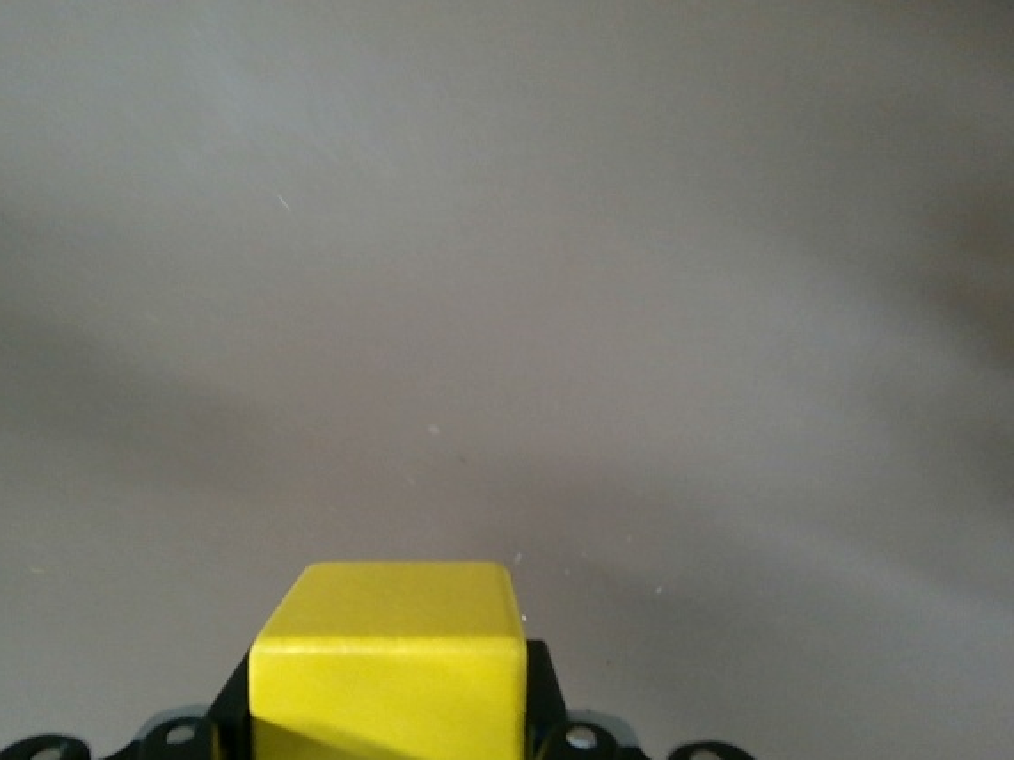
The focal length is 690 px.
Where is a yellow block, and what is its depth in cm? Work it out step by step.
Pixel: (388, 665)
Opposite edges: (251, 706), (524, 706)
Apparent span = 524 - 251 = 273 px
Actual span ≈ 5.0 cm
Distance = focal length * actual span / apparent span = 690 * 5.0 / 273 = 12.6 cm
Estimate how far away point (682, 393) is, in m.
0.360
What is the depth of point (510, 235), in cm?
34.9
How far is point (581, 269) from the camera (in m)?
0.350
